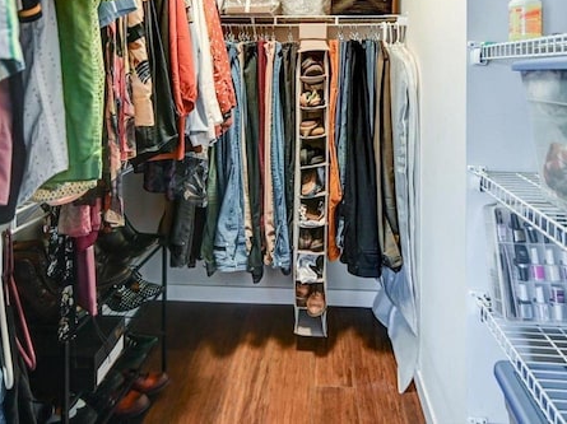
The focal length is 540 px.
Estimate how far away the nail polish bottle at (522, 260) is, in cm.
119.6
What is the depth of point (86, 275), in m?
1.538
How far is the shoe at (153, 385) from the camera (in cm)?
205.1
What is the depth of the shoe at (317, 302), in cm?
243.2
